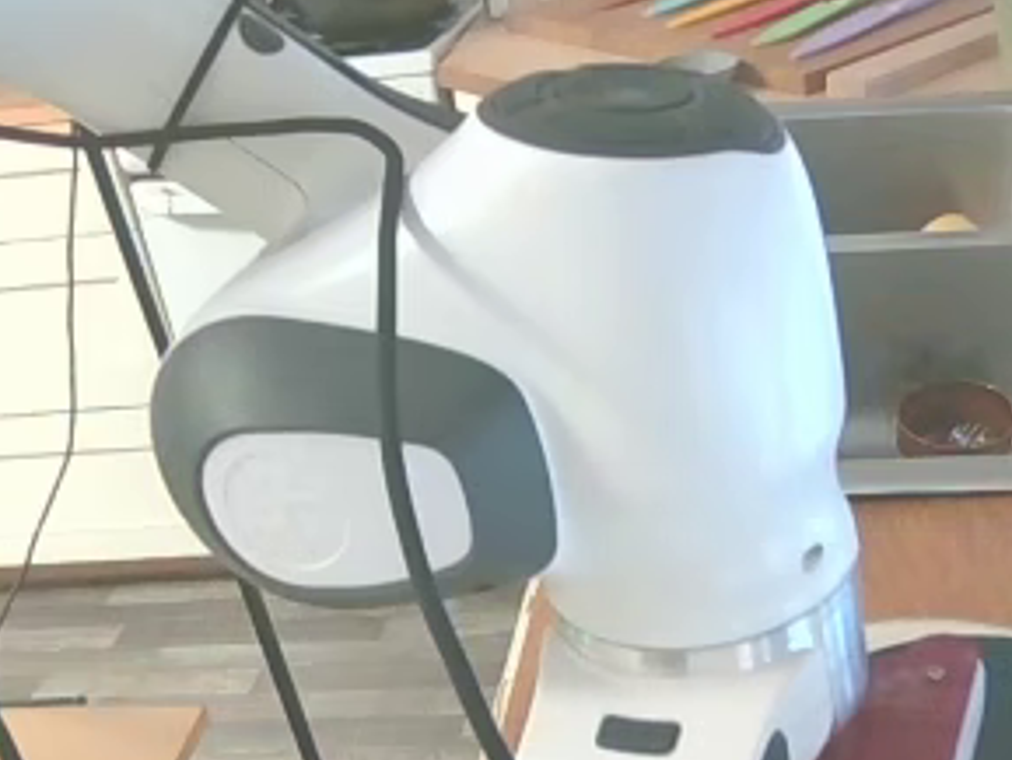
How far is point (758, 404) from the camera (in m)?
0.31
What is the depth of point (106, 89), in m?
0.41
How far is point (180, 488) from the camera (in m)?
0.34
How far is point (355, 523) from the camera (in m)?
0.33
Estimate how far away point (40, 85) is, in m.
0.41
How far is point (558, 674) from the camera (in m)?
0.36
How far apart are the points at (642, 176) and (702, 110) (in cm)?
2.5
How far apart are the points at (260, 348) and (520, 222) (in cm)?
7.0
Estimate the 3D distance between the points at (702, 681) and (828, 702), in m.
0.04
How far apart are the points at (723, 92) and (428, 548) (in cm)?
12.7
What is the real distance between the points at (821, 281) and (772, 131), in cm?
3.7
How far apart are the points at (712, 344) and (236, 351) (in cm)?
11.3
